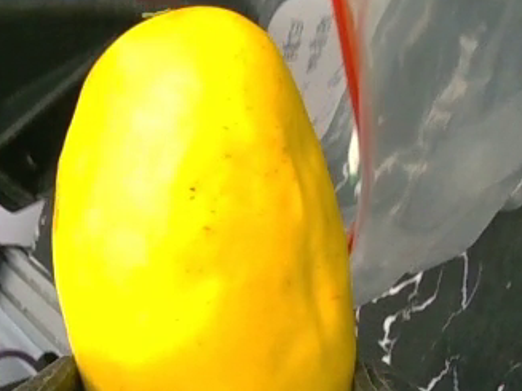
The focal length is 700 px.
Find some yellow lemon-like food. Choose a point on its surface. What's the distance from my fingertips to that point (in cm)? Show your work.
Where the fingertips would meet: pixel (219, 372), depth: about 14.9 cm
Yellow lemon-like food: pixel (208, 270), depth: about 11.1 cm
Ahead = object depth - fingertip depth = 11.1 - 14.9 = -3.8 cm
Right of the fingertips: about 0.0 cm
Down from the fingertips: about -2.1 cm
Total distance = sqrt(ahead^2 + right^2 + down^2) = sqrt((-3.8)^2 + 0.0^2 + (-2.1)^2) = 4.3 cm
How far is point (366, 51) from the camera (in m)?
0.421
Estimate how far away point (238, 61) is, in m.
0.113
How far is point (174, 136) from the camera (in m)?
0.110
